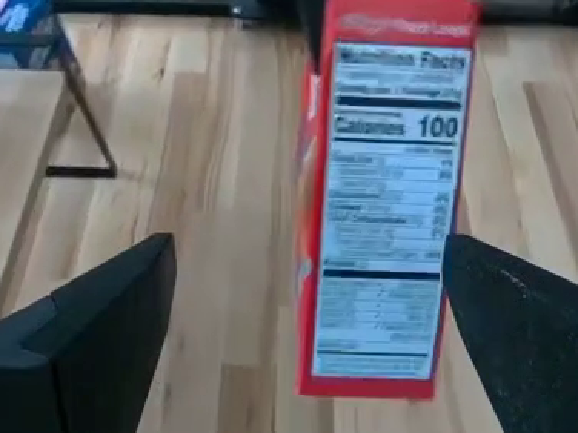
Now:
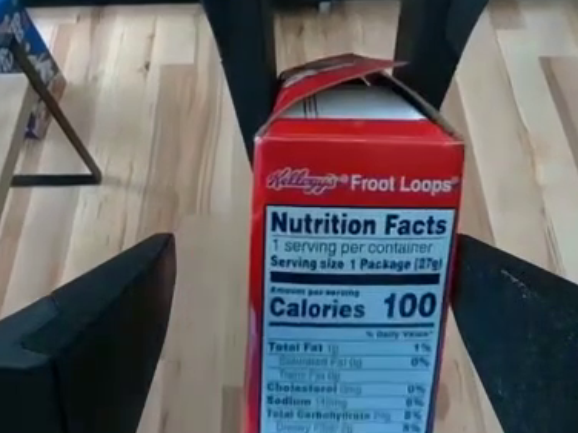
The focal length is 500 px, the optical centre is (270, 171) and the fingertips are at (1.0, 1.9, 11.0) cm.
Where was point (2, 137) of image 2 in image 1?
[40, 127]
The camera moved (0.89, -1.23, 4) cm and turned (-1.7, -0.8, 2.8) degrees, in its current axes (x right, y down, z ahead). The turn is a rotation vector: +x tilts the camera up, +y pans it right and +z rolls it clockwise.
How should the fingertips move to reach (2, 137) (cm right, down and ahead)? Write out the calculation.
Match in image 1: (40, 127)
Lens distortion: small
With the camera's turn undone = (40, 127) rotated by (1.7, 0.8, -2.8) degrees = (46, 123)
Shift in x = 46 - 2 = 44 px
Pixels from centre = 46 - 270 = -224 px
Depth = (focal length * move right - pixels from centre * move ahead) / shift = (500 * 0.89 - (-224) * 4) / 44 = (445 - (-896)) / 44 = 1341 / 44 = 30.5 cm
Right of the camera: about -16.5 cm
Down from the camera: about -2.1 cm
Offset = (right, down, depth) - fingertips = (-16.5, -2.1, 30.5) - (1.0, 1.9, 11.0) = (-17.5, -4.0, 19.5) cm
Would the fingertips close on that exact spot? no
